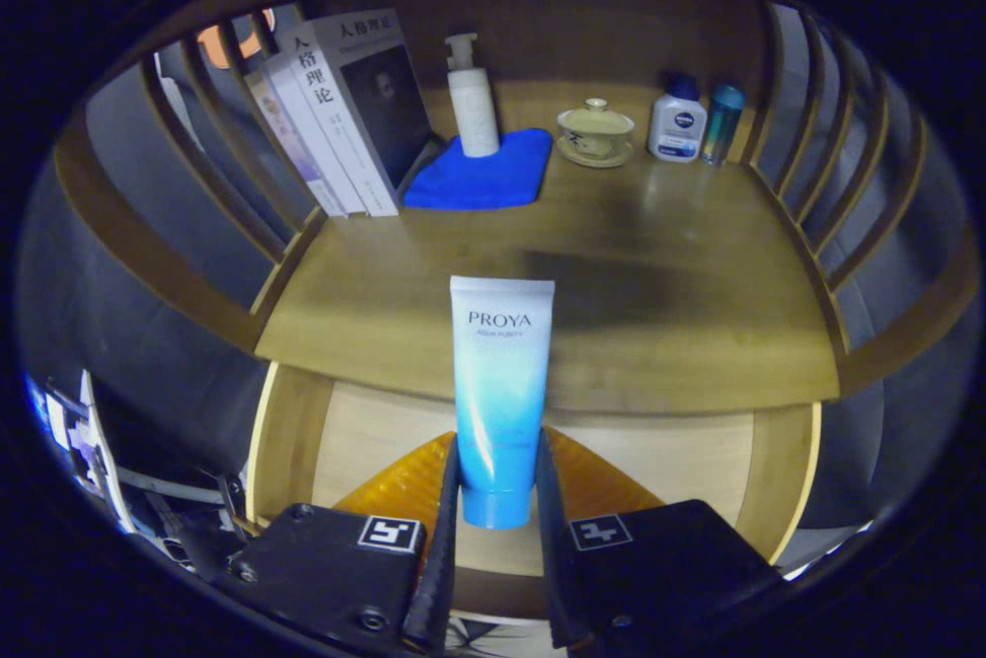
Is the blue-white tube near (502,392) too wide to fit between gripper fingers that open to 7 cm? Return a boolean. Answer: False
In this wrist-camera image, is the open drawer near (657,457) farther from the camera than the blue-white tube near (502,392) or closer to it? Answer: Farther.
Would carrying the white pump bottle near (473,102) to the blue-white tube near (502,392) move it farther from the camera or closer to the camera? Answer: Closer.
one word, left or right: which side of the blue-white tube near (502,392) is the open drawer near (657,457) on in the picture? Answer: Right.
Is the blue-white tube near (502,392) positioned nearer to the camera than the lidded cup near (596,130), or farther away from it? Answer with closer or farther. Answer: Closer.
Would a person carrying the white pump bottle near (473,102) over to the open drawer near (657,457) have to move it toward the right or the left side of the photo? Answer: Right.
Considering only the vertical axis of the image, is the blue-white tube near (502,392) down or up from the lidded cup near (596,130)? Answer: Down.
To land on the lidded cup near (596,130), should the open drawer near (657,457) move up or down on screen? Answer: Up.
